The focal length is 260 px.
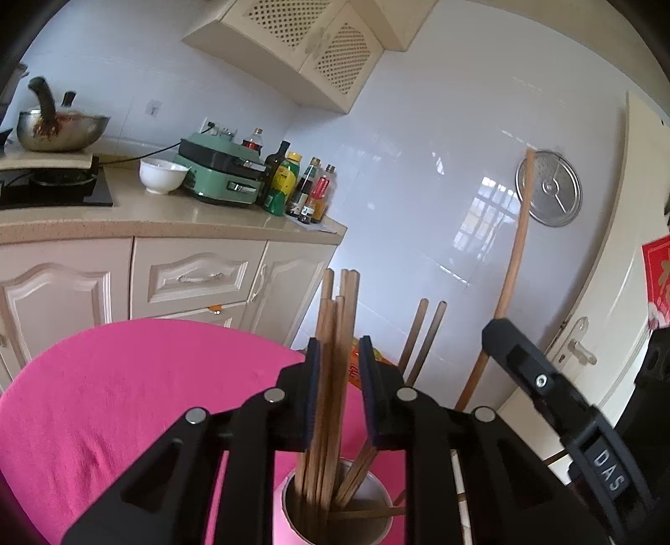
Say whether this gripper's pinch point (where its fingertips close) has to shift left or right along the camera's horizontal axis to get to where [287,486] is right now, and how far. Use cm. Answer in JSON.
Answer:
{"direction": "left", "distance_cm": 3.2}

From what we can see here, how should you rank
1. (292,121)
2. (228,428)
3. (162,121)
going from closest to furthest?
(228,428), (162,121), (292,121)

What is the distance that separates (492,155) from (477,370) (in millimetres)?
977

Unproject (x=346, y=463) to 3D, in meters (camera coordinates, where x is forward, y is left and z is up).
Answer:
(0.152, -0.007, -0.133)

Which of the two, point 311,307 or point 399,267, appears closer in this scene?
point 399,267

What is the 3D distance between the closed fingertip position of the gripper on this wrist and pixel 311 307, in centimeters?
109.2

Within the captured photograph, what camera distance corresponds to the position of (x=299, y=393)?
81 mm

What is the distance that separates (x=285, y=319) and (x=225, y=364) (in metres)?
0.780

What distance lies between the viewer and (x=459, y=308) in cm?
89.7

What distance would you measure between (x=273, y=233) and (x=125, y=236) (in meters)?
0.440

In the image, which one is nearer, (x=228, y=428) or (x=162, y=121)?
(x=228, y=428)

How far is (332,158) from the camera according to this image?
1086 millimetres

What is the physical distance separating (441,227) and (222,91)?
1.064 meters

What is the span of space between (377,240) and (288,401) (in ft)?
3.237

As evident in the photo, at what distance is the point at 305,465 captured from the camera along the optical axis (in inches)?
4.99

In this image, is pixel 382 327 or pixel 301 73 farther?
pixel 382 327

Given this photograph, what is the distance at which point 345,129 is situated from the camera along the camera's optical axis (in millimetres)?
1037

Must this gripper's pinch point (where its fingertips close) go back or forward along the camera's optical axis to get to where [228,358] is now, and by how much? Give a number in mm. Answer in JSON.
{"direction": "forward", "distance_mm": 207}

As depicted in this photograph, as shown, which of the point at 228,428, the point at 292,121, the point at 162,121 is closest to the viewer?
the point at 228,428

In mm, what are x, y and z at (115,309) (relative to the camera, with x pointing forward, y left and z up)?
(421, 501, -66)

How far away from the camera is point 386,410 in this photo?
74 mm

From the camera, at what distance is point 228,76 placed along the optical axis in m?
0.759

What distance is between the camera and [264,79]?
2.794 ft

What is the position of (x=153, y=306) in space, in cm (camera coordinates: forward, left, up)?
(51.7, 45.2, -6.5)

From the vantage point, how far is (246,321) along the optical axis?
0.874 meters

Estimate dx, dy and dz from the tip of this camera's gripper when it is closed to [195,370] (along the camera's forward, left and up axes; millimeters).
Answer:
(156, 185, -84)

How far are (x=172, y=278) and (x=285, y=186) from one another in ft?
1.700
